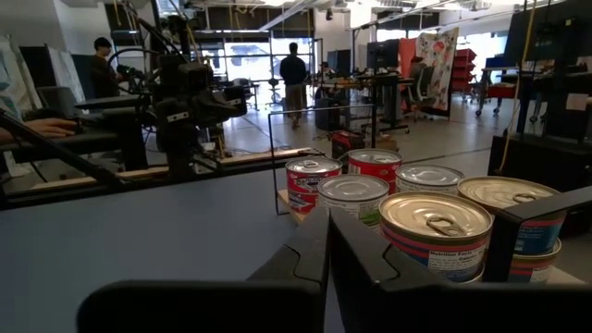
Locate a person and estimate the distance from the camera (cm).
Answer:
[294, 79], 461.8 cm

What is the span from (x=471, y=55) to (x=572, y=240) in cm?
468.3

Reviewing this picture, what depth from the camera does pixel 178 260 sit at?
41.7 centimetres

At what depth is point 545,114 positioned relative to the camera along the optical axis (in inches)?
94.99

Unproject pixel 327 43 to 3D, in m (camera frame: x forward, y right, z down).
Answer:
(5.594, 0.542, -2.334)

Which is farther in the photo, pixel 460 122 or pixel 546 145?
pixel 460 122

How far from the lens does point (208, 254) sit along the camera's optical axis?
0.43 m

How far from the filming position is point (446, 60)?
546.9 centimetres

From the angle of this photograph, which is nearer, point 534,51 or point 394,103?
point 534,51

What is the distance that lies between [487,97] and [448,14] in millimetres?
1684

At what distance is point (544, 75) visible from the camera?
240.4cm

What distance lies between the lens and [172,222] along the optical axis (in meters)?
0.53

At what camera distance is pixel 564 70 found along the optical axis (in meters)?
2.23

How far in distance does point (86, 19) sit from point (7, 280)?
5528mm

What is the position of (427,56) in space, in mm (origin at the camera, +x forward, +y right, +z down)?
(5691, 2458, -2135)

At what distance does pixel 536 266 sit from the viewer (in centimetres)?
25.2

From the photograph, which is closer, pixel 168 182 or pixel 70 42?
pixel 168 182

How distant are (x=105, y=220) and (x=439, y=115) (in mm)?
6127
